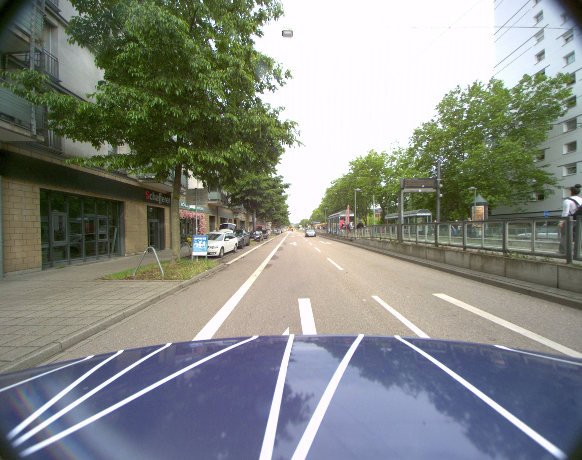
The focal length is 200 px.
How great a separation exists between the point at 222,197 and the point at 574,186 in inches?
1659

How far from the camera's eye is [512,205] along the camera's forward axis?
31.9 m

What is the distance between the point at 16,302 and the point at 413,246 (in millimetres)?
12573

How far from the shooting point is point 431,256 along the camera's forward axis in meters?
7.74

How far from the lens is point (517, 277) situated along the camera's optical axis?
472 centimetres

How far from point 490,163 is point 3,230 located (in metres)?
43.3

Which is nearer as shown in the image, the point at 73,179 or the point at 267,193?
the point at 73,179

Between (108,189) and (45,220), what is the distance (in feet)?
8.36

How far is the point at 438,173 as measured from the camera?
1286 inches

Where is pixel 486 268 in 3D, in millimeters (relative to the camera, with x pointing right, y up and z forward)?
(5311, -1053, 5511)

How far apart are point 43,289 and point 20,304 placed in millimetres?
1304

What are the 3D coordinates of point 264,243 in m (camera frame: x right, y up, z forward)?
(-3.26, -1.60, 24.73)

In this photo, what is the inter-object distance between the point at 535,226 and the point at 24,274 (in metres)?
14.6

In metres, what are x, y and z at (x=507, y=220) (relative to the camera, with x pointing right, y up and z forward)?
(34.74, 1.48, 32.69)

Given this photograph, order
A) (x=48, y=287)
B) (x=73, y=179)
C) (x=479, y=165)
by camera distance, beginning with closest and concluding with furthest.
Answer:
(x=48, y=287)
(x=73, y=179)
(x=479, y=165)

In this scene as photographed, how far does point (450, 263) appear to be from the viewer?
678 centimetres

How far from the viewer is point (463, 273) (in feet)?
20.1

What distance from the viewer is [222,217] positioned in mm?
26210

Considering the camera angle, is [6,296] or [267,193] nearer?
[6,296]

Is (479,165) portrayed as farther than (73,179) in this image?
Yes

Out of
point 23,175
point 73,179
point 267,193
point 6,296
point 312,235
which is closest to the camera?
point 6,296

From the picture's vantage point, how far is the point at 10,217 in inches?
259

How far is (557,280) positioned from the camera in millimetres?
4033
